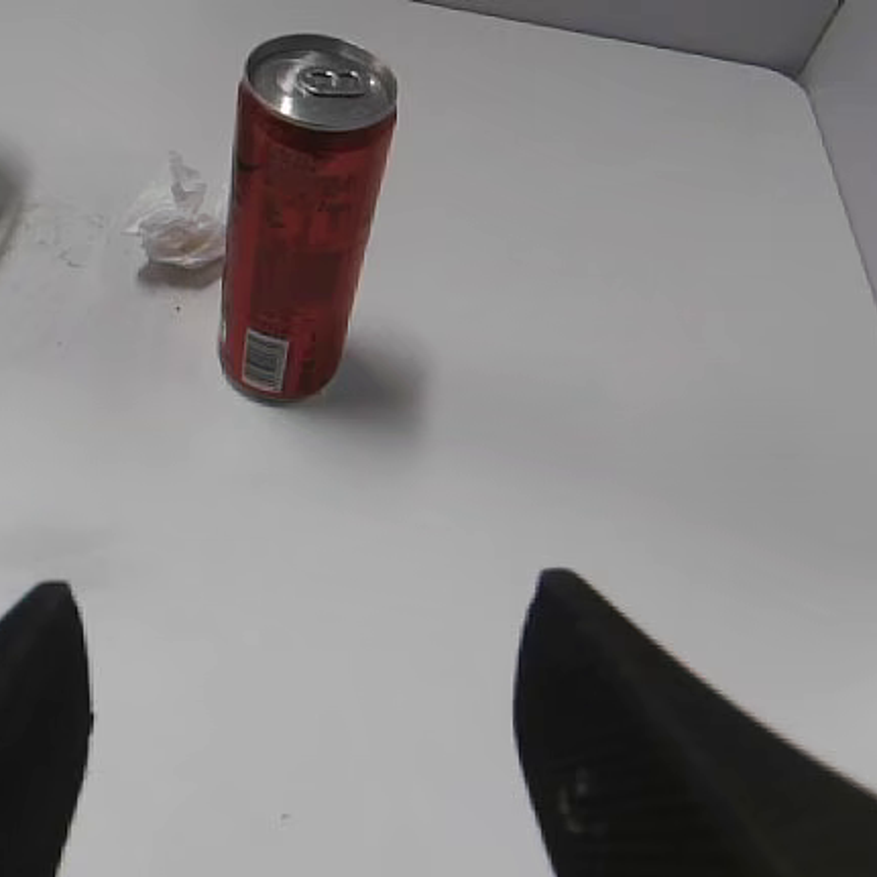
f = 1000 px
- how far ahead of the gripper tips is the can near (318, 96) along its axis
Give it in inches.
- approximately 10.2 inches
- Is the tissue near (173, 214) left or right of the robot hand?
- left
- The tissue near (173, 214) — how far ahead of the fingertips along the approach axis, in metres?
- approximately 0.363 metres
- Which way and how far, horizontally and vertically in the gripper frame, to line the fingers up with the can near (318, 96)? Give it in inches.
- 0.3 inches to the right and 1.7 inches up
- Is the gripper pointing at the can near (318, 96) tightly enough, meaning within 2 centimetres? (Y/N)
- N
